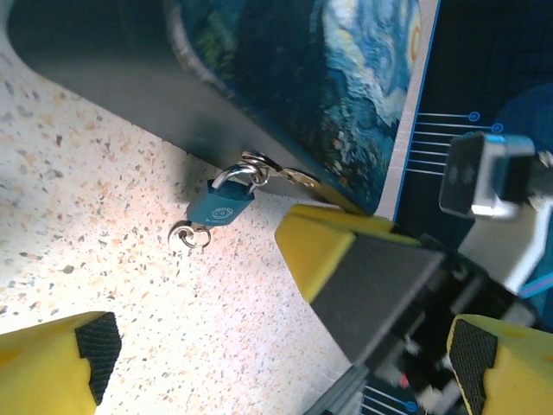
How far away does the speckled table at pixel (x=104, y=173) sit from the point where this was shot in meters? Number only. 0.131
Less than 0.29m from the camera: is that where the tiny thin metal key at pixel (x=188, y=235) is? Yes
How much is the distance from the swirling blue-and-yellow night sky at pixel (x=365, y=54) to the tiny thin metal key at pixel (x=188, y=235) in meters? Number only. 0.120
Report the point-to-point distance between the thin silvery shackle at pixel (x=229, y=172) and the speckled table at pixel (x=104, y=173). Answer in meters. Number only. 0.049
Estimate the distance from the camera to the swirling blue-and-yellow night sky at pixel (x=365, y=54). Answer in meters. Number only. 0.136
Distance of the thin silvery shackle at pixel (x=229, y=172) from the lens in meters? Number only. 0.139
